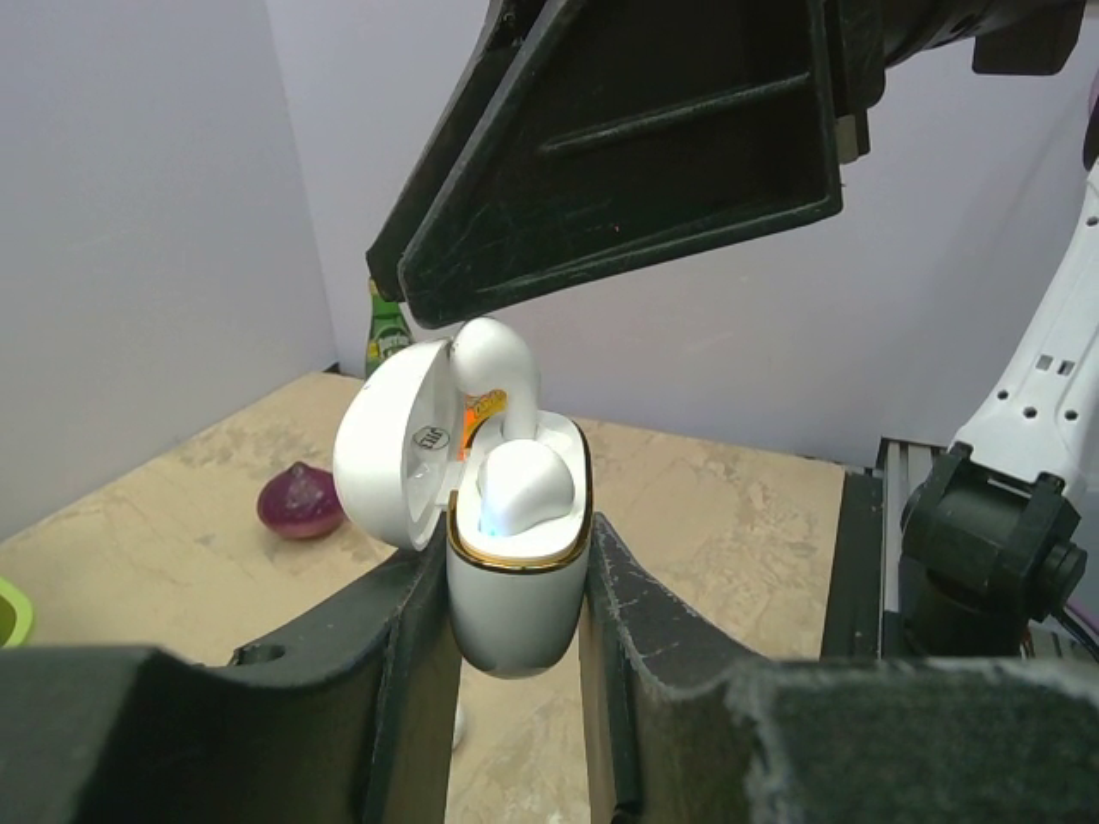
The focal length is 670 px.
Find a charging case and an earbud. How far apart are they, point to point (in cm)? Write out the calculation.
Charging case: pixel (402, 472), depth ~ 9.6 cm
Earbud: pixel (490, 356), depth ~ 11.9 cm
Difference across the image ~ 2.1 cm
Depth difference = 11.9 - 9.6 = 2.3 cm
Distance = sqrt(difference across the image**2 + depth difference**2) = sqrt(2.1**2 + 2.3**2) = 3.1 cm
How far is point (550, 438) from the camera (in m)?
0.125
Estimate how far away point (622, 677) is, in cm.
6.4
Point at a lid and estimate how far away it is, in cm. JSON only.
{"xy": [399, 438], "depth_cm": 9.7}
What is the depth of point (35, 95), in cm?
58.2
